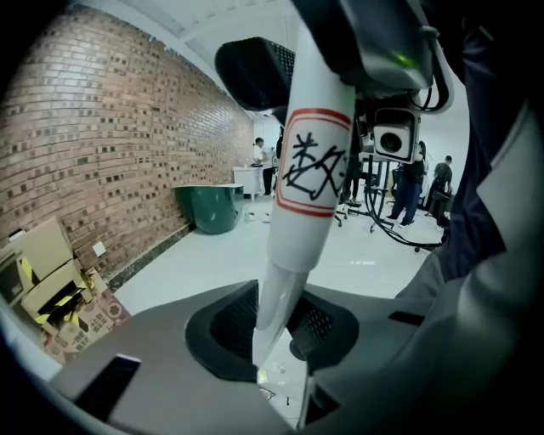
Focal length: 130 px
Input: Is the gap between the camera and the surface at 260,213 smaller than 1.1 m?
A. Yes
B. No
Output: B
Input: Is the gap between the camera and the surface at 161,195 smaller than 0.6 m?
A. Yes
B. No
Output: B
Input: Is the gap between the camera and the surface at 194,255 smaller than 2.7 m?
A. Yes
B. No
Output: A
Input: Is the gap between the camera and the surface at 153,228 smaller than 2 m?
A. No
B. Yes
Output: B
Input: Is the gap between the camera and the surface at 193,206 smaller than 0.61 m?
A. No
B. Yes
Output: A
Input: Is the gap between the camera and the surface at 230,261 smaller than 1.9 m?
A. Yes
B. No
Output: A
